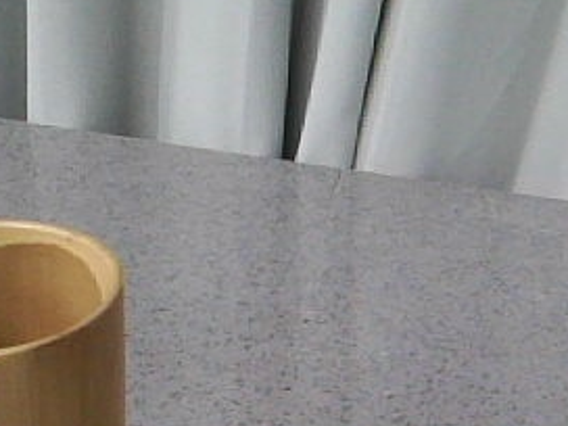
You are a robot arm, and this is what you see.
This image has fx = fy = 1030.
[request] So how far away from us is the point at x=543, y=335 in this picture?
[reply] 55.8 centimetres.
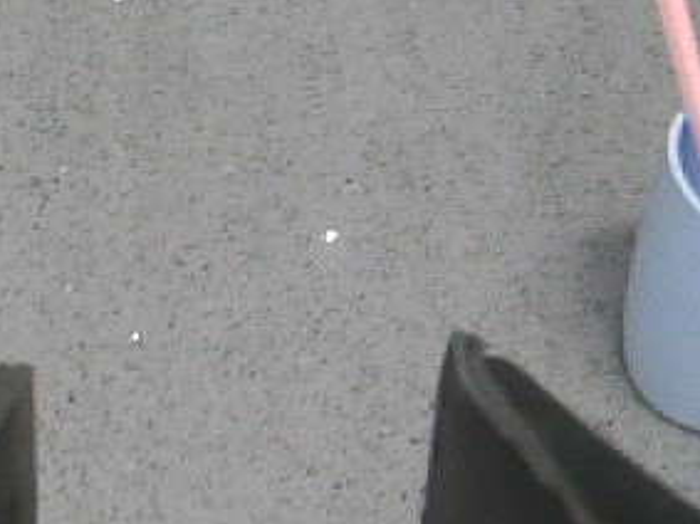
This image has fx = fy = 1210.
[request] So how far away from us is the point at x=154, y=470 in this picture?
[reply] 40.2 centimetres.
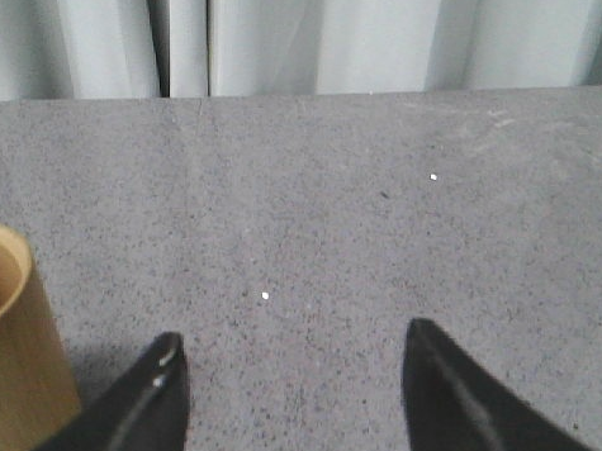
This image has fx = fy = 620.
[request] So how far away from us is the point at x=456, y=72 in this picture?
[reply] 70.5 centimetres.
